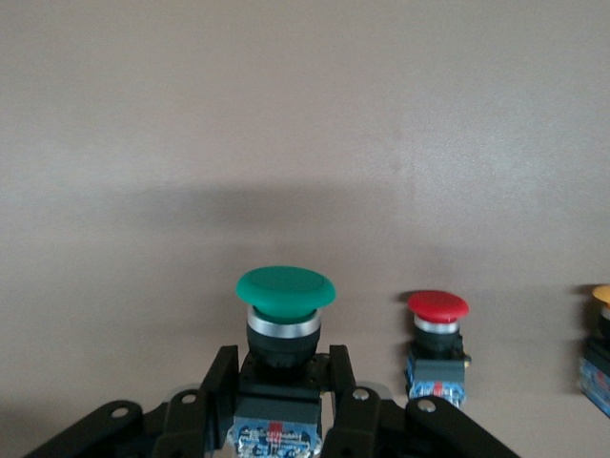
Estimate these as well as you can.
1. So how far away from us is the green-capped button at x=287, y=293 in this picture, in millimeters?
138 millimeters
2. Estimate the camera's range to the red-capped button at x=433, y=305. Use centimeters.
24 centimeters
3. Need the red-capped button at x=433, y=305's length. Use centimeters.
4 centimeters
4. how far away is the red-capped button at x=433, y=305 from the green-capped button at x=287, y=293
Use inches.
5 inches
